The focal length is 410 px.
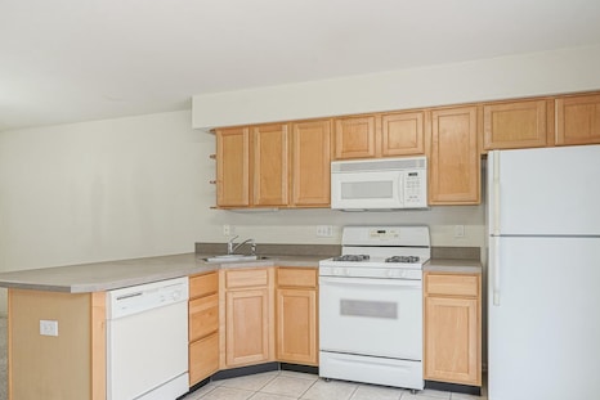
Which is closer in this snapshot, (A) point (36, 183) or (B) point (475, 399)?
(B) point (475, 399)

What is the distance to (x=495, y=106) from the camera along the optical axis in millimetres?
3012

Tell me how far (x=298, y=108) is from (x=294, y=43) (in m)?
0.83

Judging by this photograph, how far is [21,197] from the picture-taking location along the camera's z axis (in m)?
5.53

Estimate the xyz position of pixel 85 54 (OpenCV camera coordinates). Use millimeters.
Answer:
(-1531, -1039, 3119)

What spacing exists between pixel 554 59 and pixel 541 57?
9 cm

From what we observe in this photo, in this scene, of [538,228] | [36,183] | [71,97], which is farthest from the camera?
[36,183]

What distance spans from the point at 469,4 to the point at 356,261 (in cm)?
188

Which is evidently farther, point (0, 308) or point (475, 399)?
point (0, 308)

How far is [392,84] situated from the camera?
3308 millimetres

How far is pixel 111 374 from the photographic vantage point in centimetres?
227

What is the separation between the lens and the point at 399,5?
231 cm

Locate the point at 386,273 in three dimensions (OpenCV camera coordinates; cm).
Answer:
(65, 55, 297)

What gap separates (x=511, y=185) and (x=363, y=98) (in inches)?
54.8

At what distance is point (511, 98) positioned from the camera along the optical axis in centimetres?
294

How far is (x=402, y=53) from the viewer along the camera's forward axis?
116 inches

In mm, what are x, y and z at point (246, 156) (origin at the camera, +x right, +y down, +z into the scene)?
(-484, -398, 3853)

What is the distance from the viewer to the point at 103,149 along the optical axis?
500 cm

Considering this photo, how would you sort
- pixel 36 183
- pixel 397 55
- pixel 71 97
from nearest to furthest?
pixel 397 55
pixel 71 97
pixel 36 183

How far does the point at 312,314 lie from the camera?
3275 millimetres

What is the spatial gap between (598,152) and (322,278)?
6.74 feet

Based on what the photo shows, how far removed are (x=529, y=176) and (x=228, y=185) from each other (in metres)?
2.56

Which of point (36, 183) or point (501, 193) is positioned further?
point (36, 183)
